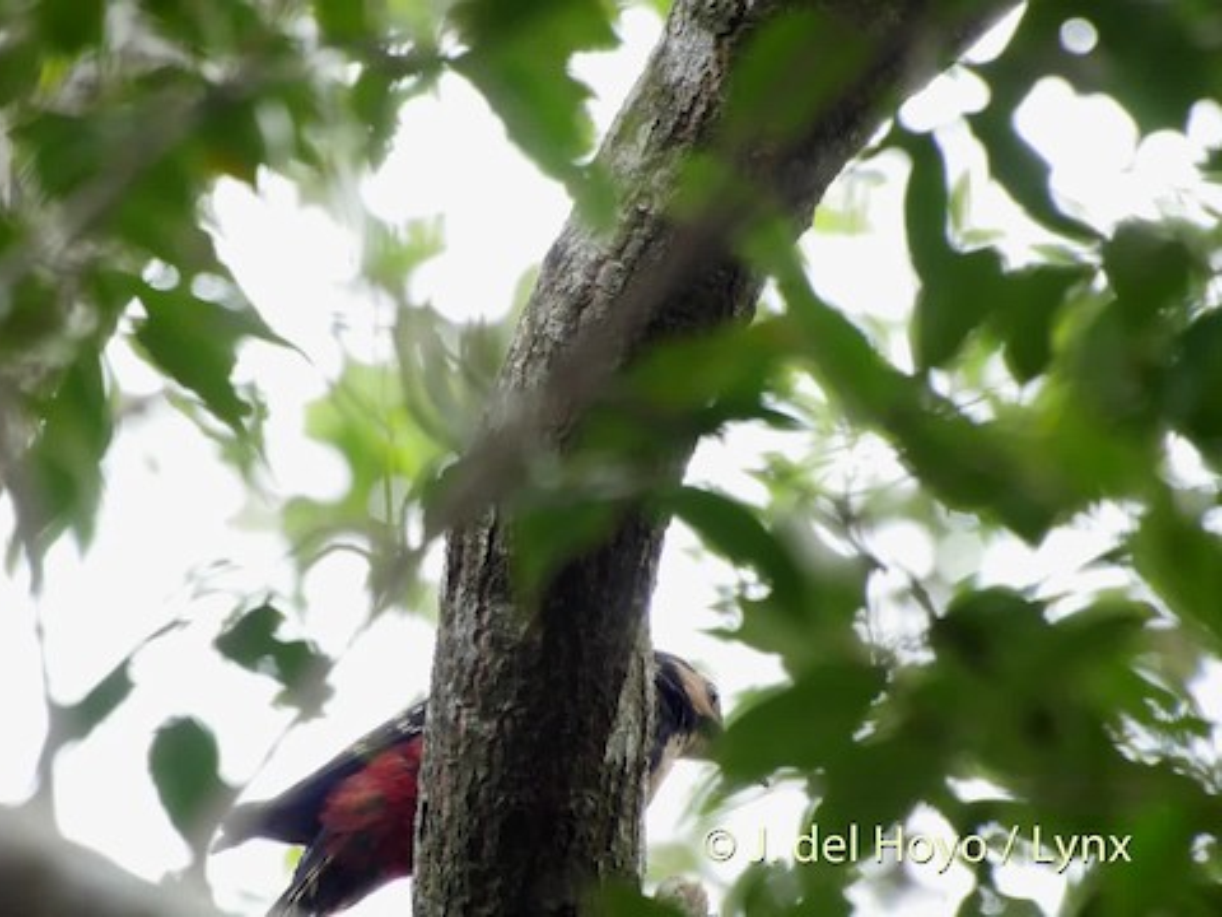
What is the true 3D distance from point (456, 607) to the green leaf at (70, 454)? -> 25 cm
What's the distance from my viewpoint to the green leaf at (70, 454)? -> 120 cm
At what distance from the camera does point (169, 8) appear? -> 120 cm
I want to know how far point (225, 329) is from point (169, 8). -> 13 cm
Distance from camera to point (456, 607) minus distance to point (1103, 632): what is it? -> 26 cm
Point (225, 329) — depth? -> 121 cm
